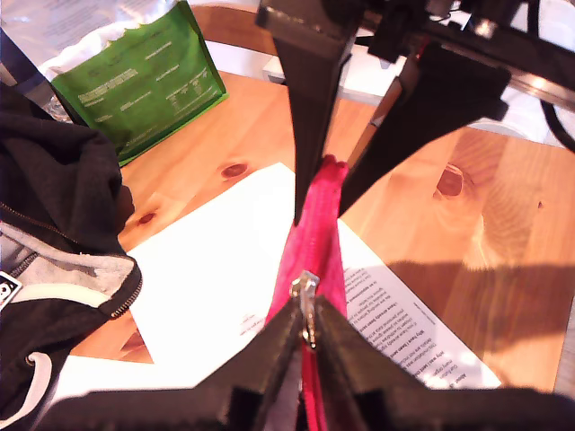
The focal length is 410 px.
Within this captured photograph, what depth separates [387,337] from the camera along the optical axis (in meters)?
0.328

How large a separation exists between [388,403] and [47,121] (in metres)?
0.432

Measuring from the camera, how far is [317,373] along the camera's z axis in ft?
0.400

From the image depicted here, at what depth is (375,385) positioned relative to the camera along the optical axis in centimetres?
7.9

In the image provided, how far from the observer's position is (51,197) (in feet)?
1.237

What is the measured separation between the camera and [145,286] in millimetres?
388

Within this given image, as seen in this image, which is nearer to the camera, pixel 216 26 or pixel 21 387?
pixel 21 387

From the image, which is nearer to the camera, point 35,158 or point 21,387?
point 21,387

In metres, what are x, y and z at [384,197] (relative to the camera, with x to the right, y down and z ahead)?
(0.091, -0.023, 0.411)

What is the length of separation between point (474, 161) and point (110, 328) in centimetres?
39.1

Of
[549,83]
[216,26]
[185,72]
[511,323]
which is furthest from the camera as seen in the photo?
[216,26]

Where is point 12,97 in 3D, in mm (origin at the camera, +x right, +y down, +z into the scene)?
(-292, -128, 422)

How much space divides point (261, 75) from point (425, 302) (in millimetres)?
409

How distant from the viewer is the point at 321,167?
0.160 m

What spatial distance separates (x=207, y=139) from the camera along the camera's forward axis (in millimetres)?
501

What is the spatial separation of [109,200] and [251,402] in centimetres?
37.5

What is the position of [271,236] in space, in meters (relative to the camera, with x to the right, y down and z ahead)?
(-0.022, 0.016, 0.401)

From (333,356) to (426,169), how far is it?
366mm

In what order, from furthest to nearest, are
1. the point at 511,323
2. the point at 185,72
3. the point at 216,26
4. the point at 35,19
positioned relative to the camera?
1. the point at 216,26
2. the point at 185,72
3. the point at 35,19
4. the point at 511,323

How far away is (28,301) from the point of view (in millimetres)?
385

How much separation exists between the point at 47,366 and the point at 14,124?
0.222m

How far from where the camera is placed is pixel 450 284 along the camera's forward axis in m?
0.348
